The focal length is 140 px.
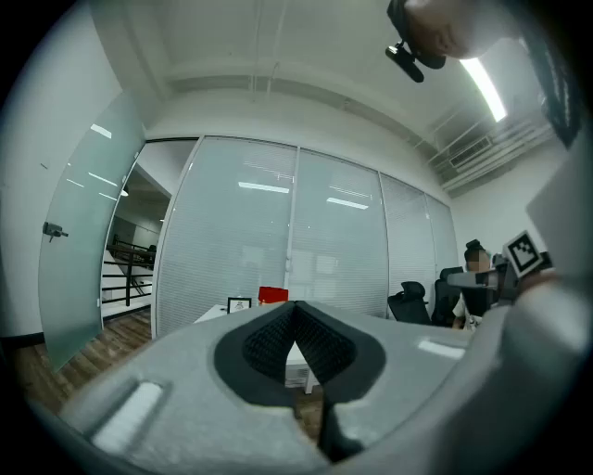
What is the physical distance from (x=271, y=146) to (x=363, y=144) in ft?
4.381

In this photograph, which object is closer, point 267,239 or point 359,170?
point 267,239

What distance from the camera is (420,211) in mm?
1694

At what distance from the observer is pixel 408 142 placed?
6.973ft

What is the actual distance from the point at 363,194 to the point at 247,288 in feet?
4.933

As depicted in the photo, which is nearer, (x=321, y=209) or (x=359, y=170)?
(x=321, y=209)

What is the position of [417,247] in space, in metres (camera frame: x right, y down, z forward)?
(1.594, 0.154, 1.523)

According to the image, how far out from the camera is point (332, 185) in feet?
4.556

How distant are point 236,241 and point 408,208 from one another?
7.024ft

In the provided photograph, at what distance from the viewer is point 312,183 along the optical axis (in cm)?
133.7

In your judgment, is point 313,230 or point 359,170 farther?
point 359,170

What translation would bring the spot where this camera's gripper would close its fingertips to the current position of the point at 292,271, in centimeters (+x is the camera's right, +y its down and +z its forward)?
(-5.0, 23.7, 100.4)

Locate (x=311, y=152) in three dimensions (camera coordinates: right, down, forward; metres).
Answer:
(0.160, -0.934, 1.431)

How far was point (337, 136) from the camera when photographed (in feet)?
5.233

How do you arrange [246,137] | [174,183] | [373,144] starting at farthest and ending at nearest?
[373,144]
[246,137]
[174,183]

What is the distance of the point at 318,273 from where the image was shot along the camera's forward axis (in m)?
1.158

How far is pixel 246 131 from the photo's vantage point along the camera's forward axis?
130.8 centimetres

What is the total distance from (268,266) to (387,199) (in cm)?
160.0

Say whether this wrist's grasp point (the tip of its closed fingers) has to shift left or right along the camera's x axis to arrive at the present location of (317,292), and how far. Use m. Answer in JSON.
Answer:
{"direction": "right", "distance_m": 0.158}

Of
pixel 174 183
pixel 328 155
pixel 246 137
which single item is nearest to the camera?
pixel 174 183

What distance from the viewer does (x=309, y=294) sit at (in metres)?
1.103

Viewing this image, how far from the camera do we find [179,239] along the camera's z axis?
3.114ft

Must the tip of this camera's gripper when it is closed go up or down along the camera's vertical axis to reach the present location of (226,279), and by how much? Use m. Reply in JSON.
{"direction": "down", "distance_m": 0.287}

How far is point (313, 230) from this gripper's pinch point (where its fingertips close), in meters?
1.133

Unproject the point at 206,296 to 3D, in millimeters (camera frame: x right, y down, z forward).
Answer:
(-706, 470, 918)

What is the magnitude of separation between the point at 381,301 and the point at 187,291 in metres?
1.777

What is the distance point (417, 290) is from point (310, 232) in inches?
44.26
